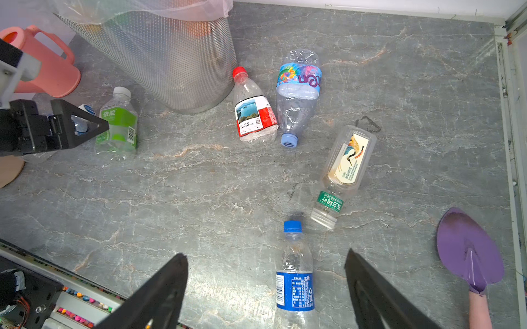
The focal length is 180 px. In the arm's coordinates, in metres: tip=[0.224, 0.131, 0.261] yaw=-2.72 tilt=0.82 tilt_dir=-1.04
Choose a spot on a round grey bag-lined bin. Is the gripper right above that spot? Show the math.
Round grey bag-lined bin: pixel (178, 56)
Going straight down, the gripper lands at: (281, 243)
Offset right in the image ≈ -0.148 m
Offset up in the image ≈ 0.254 m
Image right, in the arm's axes = (cos(yaw), sin(yaw)) = (cos(-2.72), sin(-2.72)) = (-0.912, -0.409)
Image up, in the arm's axes = (-sin(yaw), cos(yaw)) = (0.409, -0.912)
Move = offset right × image right + offset up × image up = -0.148 × (-0.912, -0.409) + 0.254 × (0.409, -0.912) = (0.239, -0.171) m
New position = tip + move = (0.224, 0.131) + (0.239, -0.171) = (0.463, -0.040) m
Length of the move = √(0.239² + (-0.171)²) = 0.294 m
Lined up (within 0.02 m)? 0.294 ≥ 0.02, so no
